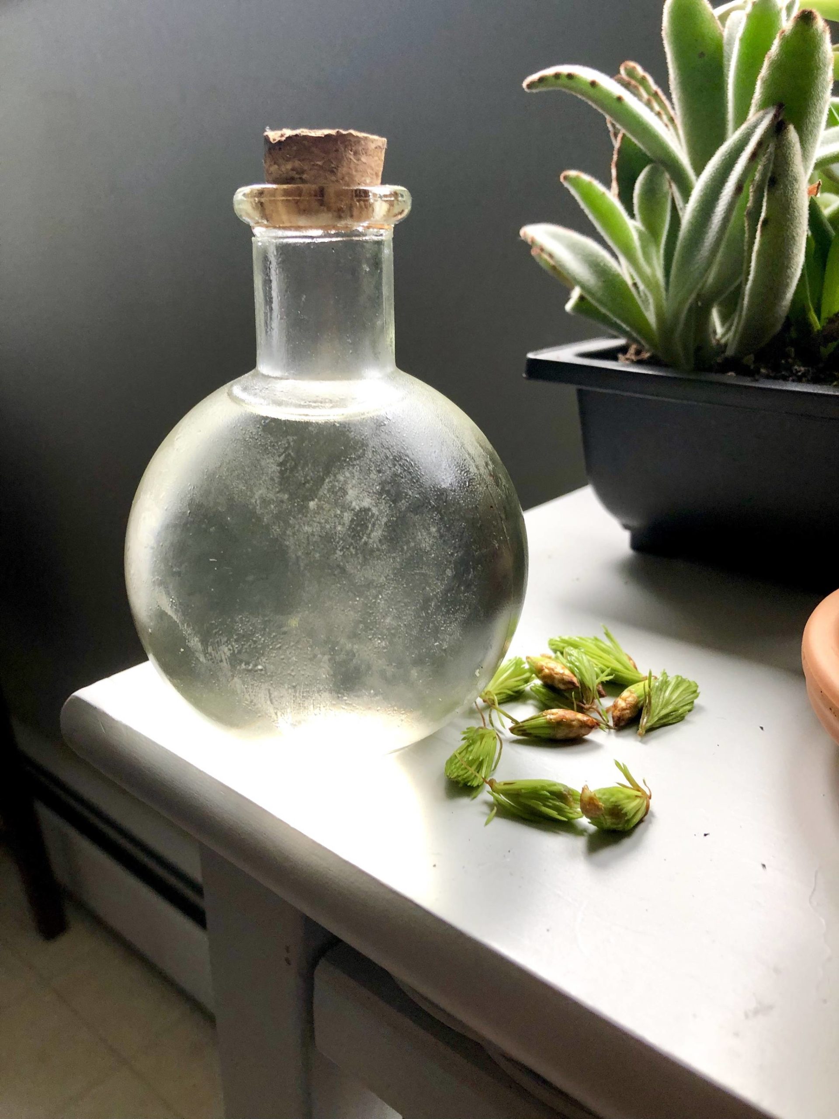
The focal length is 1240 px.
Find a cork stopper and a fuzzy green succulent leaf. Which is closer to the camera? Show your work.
Cork stopper: pixel (324, 157), depth ~ 25.7 cm
Fuzzy green succulent leaf: pixel (774, 248), depth ~ 32.8 cm
Comparison: 25.7 < 32.8
Closer to the camera: cork stopper
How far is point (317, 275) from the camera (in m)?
0.271
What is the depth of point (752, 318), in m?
0.350
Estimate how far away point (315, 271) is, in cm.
27.1
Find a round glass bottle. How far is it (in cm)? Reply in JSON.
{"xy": [327, 507], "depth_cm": 25.7}
